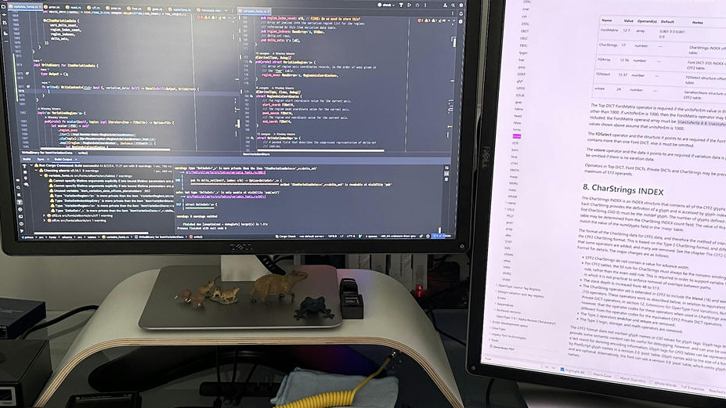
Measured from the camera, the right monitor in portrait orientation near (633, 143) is 1039 millimeters away.
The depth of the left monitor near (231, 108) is 1089 millimeters.
